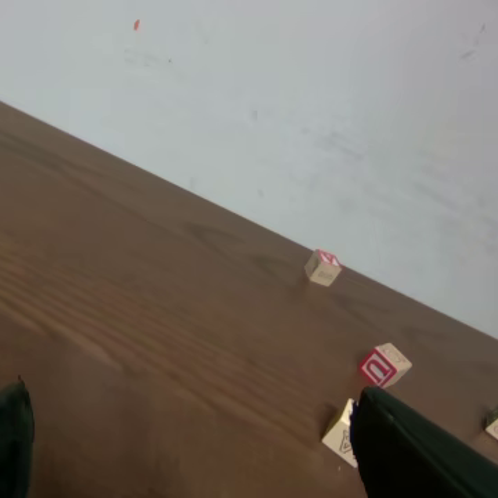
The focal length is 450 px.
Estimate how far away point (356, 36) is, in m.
0.49
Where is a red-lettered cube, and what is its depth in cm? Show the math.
Pixel: (325, 267)
Endpoints: (313, 283), (331, 253)
Size in pixels = √((331 - 313)² + (283 - 253)²) = 35 px
Physical size ≈ 4.1 cm
Distance = focal length · physical size / size in pixels = 450 · 4.1 / 35 = 52.7 cm
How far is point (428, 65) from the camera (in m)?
0.49
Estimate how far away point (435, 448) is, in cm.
6.7
